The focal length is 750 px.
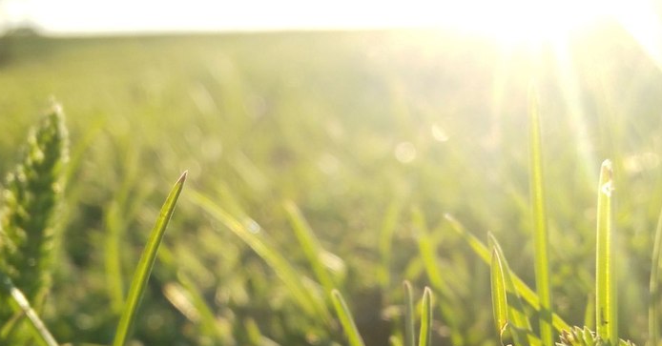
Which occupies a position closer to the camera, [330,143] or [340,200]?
[340,200]

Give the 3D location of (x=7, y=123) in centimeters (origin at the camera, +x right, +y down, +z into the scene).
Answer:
(-106, -17, 237)

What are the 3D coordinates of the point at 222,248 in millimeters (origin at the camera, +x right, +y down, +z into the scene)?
(-174, 121, 1192)

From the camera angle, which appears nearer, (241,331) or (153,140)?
(241,331)

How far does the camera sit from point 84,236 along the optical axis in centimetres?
137

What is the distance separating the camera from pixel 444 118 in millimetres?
2096

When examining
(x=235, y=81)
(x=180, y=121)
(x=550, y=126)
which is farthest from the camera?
(x=235, y=81)

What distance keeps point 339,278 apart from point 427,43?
5.15m

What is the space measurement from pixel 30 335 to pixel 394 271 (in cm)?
54

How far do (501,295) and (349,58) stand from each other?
5490 millimetres

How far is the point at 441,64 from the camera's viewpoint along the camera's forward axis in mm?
4033

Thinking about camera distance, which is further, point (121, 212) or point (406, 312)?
point (121, 212)

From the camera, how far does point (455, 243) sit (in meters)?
1.10

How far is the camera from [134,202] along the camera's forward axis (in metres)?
1.33

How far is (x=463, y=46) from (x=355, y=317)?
167 inches

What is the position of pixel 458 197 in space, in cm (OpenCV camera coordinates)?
(20, 4, 124)

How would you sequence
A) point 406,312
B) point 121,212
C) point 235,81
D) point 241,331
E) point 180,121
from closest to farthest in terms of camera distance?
point 406,312 < point 241,331 < point 121,212 < point 180,121 < point 235,81

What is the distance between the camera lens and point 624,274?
2.79 ft

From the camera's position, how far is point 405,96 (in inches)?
115

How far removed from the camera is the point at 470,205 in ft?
3.90

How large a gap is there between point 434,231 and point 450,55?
3384 millimetres

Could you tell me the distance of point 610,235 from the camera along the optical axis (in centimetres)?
47

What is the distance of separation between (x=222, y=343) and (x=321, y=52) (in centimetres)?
654
